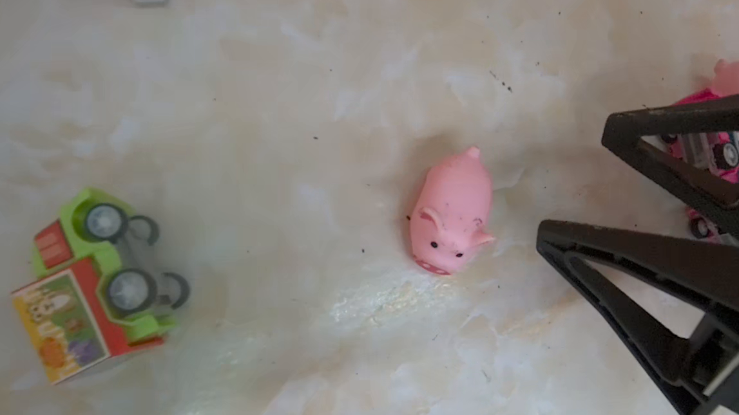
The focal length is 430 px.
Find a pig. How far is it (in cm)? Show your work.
Position in the image: (451, 214)
Edges: (412, 211), (490, 211)
Span in the image = 490 - 412 = 78 px
Actual span ≈ 3.2 cm
Depth = focal length · actual span / span in the image = 430 · 3.2 / 78 = 17.6 cm
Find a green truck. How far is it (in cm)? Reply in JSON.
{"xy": [95, 286], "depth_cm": 13.2}
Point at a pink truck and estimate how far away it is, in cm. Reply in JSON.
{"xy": [714, 156], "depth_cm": 21.8}
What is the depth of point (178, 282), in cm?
16.3
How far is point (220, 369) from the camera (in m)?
0.164
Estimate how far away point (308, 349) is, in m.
0.174
